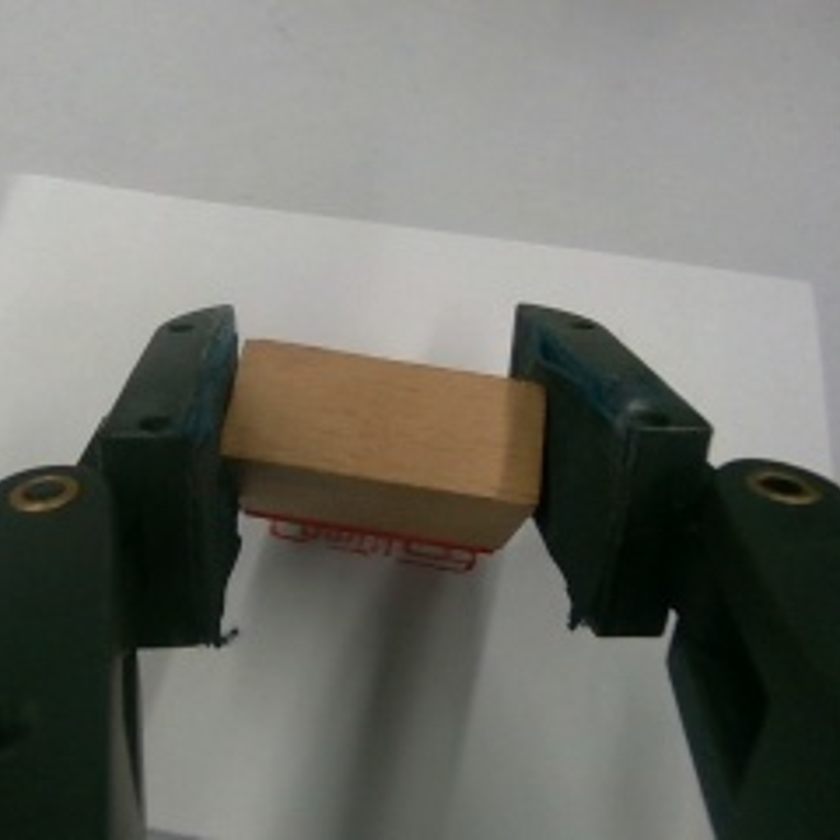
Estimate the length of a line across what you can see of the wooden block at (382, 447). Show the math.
Physical span ~ 2.1 cm
Opposite edges: (370, 529), (396, 363)
Span in pixels = sqrt((396 - 370)**2 + (529 - 363)**2) = 168 px
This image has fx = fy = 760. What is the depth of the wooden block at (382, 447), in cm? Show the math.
Distance = focal length * physical span / span in pixels = 760 * 2.1 / 168 = 9.5 cm
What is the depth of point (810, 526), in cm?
6.6
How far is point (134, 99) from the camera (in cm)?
15.0
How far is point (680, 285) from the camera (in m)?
0.135
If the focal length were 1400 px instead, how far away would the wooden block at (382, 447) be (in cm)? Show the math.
Distance = focal length * physical span / span in pixels = 1400 * 2.1 / 168 = 17.5 cm
